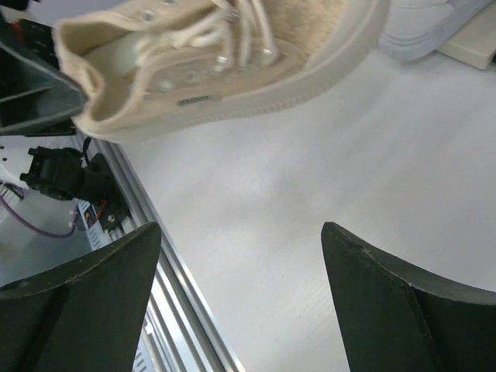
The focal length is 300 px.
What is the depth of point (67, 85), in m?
0.21
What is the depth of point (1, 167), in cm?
47.5
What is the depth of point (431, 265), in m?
0.32
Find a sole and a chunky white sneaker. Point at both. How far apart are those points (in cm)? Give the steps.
Sole: pixel (355, 38), depth ≈ 18.7 cm
Chunky white sneaker: pixel (160, 66), depth ≈ 17.9 cm
Gap in the image plane ≈ 12.0 cm
Depth gap = 18.7 - 17.9 = 0.8 cm
Total distance = √(gap in the image plane² + depth gap²) = √(12.0² + 0.8²) = 12.0 cm
